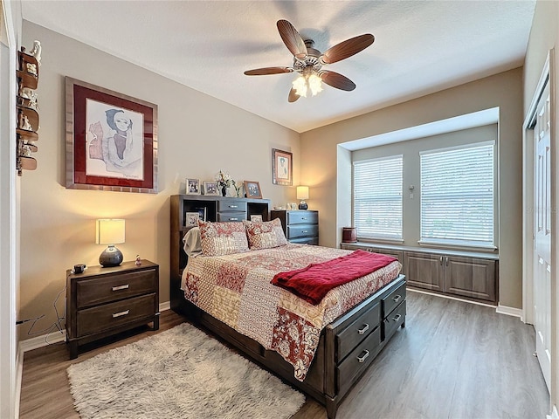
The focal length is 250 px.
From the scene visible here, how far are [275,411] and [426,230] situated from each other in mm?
3868

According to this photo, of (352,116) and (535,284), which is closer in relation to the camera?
(535,284)

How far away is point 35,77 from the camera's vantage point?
162cm

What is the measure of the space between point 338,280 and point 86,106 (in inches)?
119

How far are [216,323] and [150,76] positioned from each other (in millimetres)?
3037

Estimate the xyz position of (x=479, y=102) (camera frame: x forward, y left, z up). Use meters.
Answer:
(3.28, -2.62, 1.40)

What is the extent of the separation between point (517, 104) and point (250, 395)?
13.8 ft

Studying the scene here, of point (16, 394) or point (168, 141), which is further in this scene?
point (168, 141)

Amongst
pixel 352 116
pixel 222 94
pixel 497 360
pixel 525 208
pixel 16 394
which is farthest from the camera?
pixel 352 116

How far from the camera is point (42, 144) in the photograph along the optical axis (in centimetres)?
236

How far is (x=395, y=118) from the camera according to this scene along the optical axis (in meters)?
4.05

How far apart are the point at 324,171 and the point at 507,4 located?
3255 millimetres

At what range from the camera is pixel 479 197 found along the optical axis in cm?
381

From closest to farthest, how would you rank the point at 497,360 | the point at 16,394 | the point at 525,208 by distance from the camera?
the point at 16,394 < the point at 497,360 < the point at 525,208

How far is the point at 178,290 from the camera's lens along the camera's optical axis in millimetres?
3086

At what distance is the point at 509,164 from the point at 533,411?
2642mm

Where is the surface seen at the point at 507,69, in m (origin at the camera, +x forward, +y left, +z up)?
(3.06, -2.80, 1.72)

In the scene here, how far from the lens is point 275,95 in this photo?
3.74m

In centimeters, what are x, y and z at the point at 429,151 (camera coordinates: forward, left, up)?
(427, -256, 99)

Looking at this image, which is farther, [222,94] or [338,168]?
[338,168]

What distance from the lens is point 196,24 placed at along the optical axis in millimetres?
2328

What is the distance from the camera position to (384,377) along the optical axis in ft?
6.22

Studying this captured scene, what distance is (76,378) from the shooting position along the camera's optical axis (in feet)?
6.08
